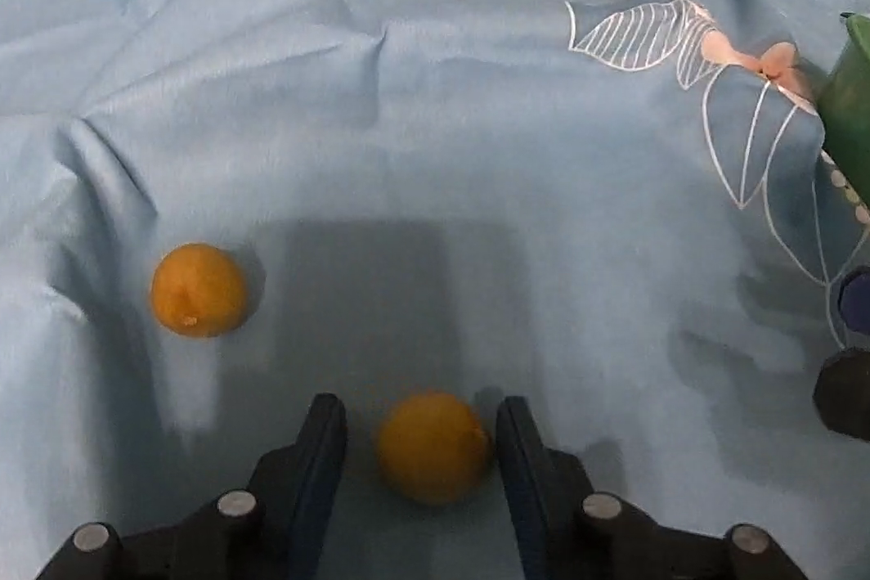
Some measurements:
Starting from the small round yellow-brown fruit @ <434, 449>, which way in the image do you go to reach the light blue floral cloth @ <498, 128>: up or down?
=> up
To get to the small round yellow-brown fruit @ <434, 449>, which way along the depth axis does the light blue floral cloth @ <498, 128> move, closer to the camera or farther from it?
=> closer
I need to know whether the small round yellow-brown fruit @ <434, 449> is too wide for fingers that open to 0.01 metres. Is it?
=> yes
